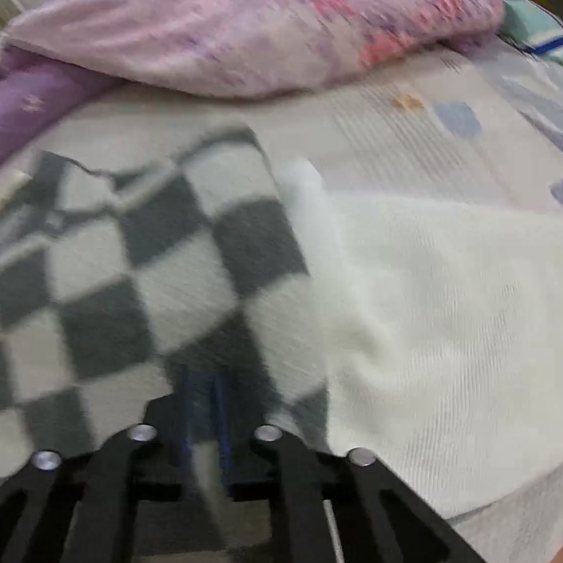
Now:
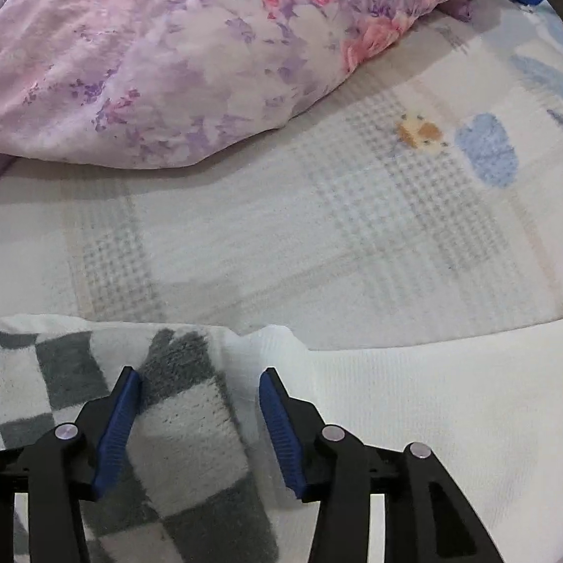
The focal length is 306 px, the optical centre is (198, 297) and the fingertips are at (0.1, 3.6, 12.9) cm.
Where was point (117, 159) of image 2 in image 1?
[204, 84]
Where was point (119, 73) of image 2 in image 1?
[217, 36]
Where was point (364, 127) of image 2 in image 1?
[369, 96]
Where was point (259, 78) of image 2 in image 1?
[306, 53]
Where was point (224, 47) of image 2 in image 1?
[288, 31]
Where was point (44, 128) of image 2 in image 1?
[154, 58]
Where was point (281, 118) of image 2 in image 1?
[315, 80]
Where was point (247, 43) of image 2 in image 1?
[302, 31]
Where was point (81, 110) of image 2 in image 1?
[184, 52]
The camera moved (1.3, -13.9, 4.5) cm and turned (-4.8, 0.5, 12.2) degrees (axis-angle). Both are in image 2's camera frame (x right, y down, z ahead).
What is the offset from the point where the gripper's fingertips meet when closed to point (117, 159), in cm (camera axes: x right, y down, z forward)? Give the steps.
In image 1: (204, 84)
Lens distortion: too large to triangulate
Estimated depth ≈ 19.5 cm
Right of the camera ≈ -5.7 cm
Down from the camera ≈ -9.8 cm
Offset = (right, down, depth) − fingertips = (-5.7, -9.8, 19.5) − (0.1, 3.6, 12.9) = (-5.8, -13.4, 6.6) cm
Between the fingers? no
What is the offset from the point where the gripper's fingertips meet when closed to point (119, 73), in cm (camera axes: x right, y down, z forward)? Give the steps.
In image 1: (217, 36)
Lens distortion: too large to triangulate
Estimated depth ≈ 16.6 cm
Right of the camera ≈ -5.5 cm
Down from the camera ≈ -15.7 cm
Offset = (right, down, depth) − fingertips = (-5.5, -15.7, 16.6) − (0.1, 3.6, 12.9) = (-5.6, -19.3, 3.7) cm
Between the fingers? no
